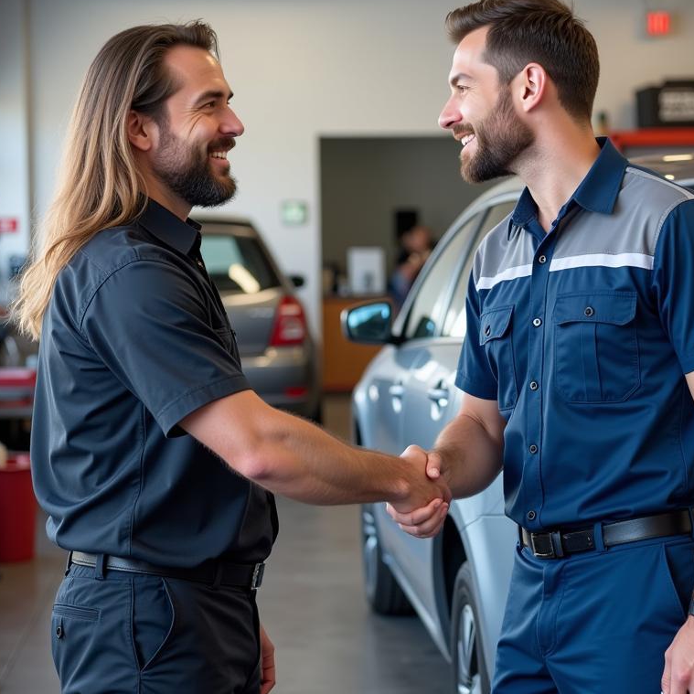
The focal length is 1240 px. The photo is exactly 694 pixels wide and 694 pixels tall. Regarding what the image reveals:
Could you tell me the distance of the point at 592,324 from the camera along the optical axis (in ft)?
6.44

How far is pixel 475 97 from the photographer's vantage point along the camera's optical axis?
2144 mm

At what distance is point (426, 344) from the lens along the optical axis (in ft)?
13.1

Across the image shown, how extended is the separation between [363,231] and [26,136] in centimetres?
656

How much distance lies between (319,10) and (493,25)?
1132 cm

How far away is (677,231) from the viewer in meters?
1.90

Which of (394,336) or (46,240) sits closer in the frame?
(46,240)

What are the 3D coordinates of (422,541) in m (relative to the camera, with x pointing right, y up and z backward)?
(0.23, -0.58, -3.72)

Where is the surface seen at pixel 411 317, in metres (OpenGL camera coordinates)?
(0.23, 0.11, -4.54)

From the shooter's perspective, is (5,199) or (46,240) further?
(5,199)

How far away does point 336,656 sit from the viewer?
4751 millimetres

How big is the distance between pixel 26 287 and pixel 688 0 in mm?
12731

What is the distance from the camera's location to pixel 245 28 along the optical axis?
1296 centimetres

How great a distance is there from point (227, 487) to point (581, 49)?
37.3 inches

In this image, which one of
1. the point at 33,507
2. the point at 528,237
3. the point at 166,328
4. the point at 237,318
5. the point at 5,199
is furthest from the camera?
the point at 5,199

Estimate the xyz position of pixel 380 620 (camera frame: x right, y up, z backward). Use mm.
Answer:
(144, -1160, -5252)

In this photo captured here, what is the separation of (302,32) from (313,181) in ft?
5.12

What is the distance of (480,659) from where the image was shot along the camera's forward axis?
115 inches

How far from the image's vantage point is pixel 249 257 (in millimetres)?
8963

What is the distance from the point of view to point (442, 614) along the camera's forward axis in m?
3.55

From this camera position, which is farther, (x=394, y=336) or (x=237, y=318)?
(x=237, y=318)

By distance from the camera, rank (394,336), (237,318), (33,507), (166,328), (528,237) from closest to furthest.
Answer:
(166,328)
(528,237)
(394,336)
(33,507)
(237,318)

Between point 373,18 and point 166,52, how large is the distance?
1135 centimetres
